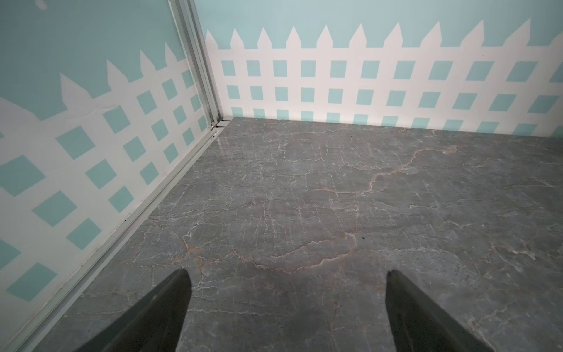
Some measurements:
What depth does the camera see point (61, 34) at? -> 22.9 cm
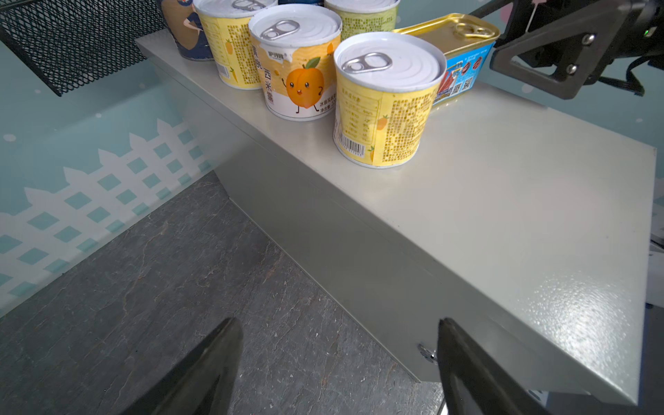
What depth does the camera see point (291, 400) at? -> 37.8 cm
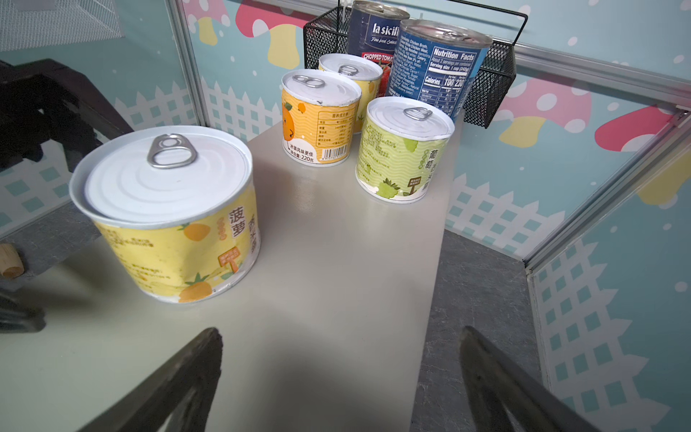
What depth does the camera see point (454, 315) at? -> 53.5 cm
